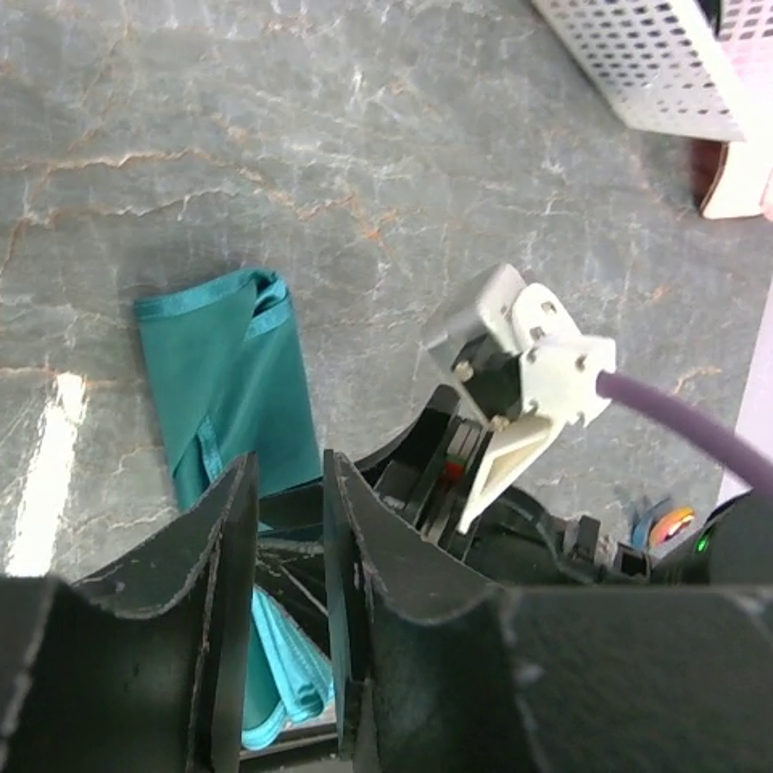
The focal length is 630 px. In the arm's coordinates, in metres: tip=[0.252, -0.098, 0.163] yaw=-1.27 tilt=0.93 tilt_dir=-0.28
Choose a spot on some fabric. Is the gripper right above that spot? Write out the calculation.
Fabric: at (224, 361)
Going straight down, the gripper lands at: (79, 392)
Offset right in the image ≈ 0.058 m
Offset up in the image ≈ 0.011 m
Image right, in the arm's axes = (cos(yaw), sin(yaw)) = (cos(-1.27), sin(-1.27)) = (0.296, -0.955)
Image up, in the arm's axes = (-sin(yaw), cos(yaw)) = (0.955, 0.296)
Move = offset right × image right + offset up × image up = 0.058 × (0.296, -0.955) + 0.011 × (0.955, 0.296) = (0.028, -0.052) m
New position = tip + move = (0.252, -0.098) + (0.028, -0.052) = (0.280, -0.150) m
Length of the move = √(0.028² + (-0.052)²) = 0.059 m
Lined up (within 0.02 m)? 0.059 ≥ 0.02, so no
